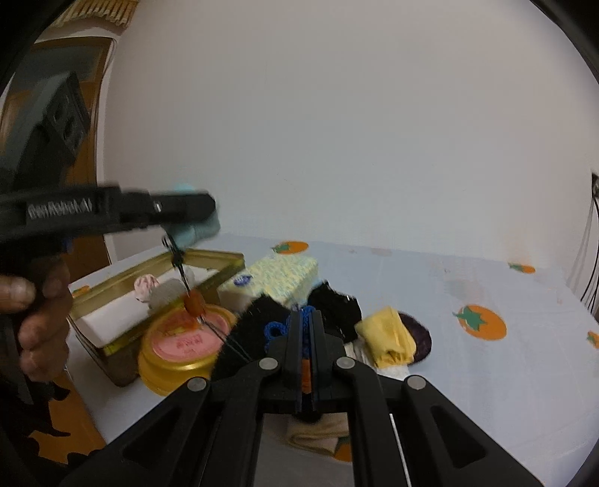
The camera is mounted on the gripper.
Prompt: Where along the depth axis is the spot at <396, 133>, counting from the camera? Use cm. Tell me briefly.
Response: The spot at <396, 133> is at a depth of 42.0 centimetres.

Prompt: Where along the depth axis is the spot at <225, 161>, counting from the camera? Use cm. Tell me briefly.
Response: The spot at <225, 161> is at a depth of 61.1 centimetres.

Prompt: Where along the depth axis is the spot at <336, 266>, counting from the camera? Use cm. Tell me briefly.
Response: The spot at <336, 266> is at a depth of 43.7 centimetres.

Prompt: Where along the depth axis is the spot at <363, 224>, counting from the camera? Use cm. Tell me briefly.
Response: The spot at <363, 224> is at a depth of 52.6 centimetres.

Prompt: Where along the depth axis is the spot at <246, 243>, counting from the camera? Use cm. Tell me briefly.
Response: The spot at <246, 243> is at a depth of 60.6 centimetres.

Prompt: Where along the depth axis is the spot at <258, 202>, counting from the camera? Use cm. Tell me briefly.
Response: The spot at <258, 202> is at a depth of 61.6 centimetres.

